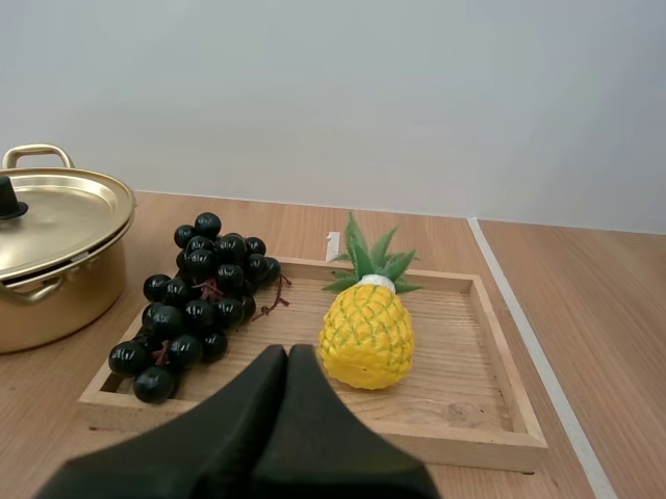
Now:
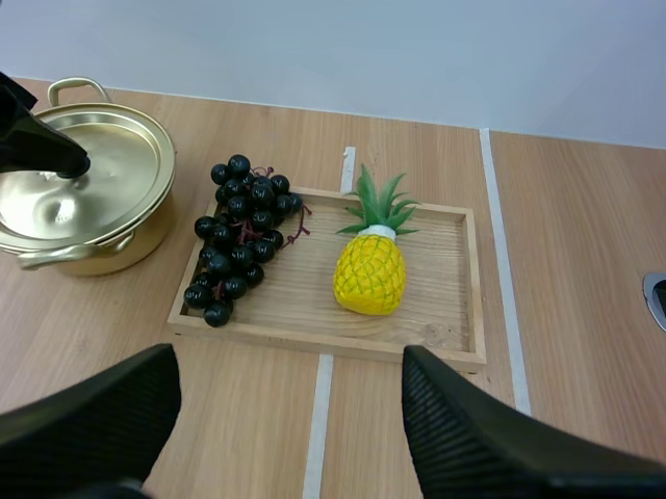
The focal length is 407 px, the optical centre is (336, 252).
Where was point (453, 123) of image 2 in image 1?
[439, 213]
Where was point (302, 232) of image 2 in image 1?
[279, 303]
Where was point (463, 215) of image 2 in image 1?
[469, 282]
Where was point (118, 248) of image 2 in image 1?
[32, 299]
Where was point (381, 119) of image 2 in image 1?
[365, 211]
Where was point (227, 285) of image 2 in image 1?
[174, 345]
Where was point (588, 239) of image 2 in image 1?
[617, 310]
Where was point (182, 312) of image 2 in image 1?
[105, 388]
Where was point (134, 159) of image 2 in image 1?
[85, 211]
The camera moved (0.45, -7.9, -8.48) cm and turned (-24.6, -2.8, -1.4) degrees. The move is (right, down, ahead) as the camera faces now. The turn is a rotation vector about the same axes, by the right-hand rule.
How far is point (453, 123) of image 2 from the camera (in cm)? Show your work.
Same point in image 1: (439, 213)
Lens distortion: small
With the camera's turn undone = (439, 213) rotated by (24.6, 2.8, 1.4) degrees = (481, 18)
Parallax in y = 18 − 123 = -105 px
Pixels from centre = 18 − 252 = -234 px
Depth = (focal length × move down − pixels from centre × move ahead) ÷ parallax = (407 × (-7.9) − (-234) × (-8.48)) ÷ (-105) = (-3215.3 − 1984.32) ÷ (-105) = -5199.62 ÷ (-105) = 49.5 cm
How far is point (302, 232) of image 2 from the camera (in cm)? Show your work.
Same point in image 1: (279, 303)
Lens distortion: small
With the camera's turn undone = (279, 303) rotated by (24.6, 2.8, 1.4) degrees = (299, 123)
Parallax in y = 123 − 232 = -109 px
Pixels from centre = 123 − 252 = -129 px
Depth = (focal length × move down − pixels from centre × move ahead) ÷ parallax = (407 × (-7.9) − (-129) × (-8.48)) ÷ (-109) = (-3215.3 − 1093.92) ÷ (-109) = -4309.22 ÷ (-109) = 39.5 cm
